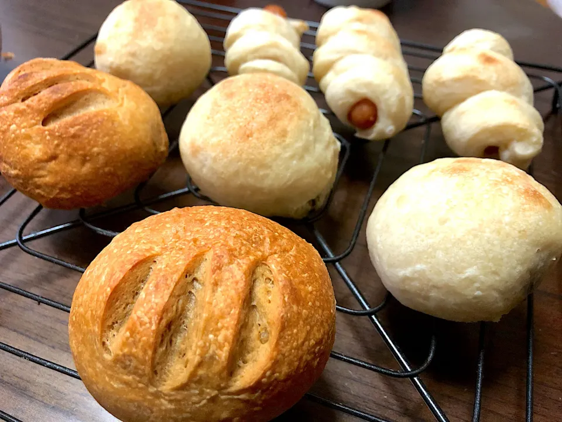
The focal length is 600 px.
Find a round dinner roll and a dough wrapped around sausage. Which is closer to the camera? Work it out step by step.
Round dinner roll: pixel (260, 146), depth ~ 26.5 cm
Dough wrapped around sausage: pixel (484, 99), depth ~ 29.4 cm
Comparison: 26.5 < 29.4
Answer: round dinner roll
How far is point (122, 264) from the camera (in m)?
0.21
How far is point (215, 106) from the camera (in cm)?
27.9
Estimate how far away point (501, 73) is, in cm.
30.4
